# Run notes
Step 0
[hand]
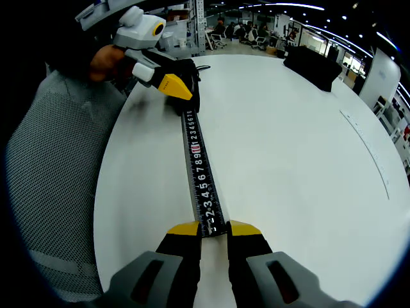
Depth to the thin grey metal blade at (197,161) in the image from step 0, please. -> The camera is 15cm from the thin grey metal blade at (197,161) in the image from step 0.
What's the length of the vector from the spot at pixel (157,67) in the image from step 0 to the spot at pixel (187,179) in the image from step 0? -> About 16cm, straight-line.
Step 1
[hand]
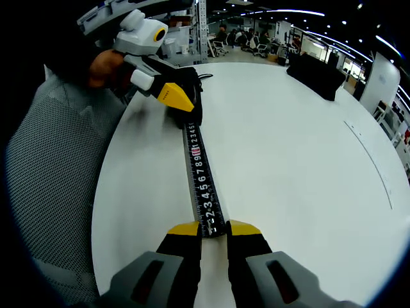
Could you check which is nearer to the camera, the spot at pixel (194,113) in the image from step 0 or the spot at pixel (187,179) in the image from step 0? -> The spot at pixel (187,179) in the image from step 0 is in front.
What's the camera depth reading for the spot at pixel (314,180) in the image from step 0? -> The camera is 14cm from the spot at pixel (314,180) in the image from step 0.
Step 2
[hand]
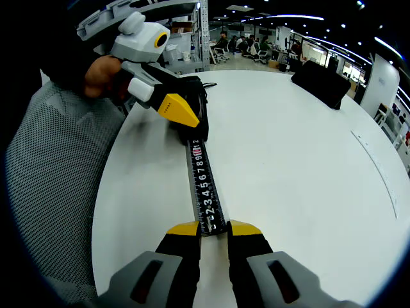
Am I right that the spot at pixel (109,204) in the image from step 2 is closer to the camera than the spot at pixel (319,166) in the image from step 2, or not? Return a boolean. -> true
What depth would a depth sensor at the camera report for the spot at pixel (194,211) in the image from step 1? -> The depth is 13cm.
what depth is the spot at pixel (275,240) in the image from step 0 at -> Approximately 11cm.
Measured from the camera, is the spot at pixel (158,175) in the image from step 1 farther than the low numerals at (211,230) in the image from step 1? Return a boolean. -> true
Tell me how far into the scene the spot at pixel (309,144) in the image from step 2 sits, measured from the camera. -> The camera is 19cm from the spot at pixel (309,144) in the image from step 2.
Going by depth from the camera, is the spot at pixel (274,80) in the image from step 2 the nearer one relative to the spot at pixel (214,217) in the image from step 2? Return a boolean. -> false
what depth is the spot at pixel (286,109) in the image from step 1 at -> 25cm or so.
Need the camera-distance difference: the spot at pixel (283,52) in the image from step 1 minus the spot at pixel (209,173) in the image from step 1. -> Close to 268cm.
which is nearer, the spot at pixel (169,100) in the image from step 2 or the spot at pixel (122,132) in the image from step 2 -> The spot at pixel (169,100) in the image from step 2, I think.
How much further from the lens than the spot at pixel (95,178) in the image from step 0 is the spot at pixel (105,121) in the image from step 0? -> by 5cm
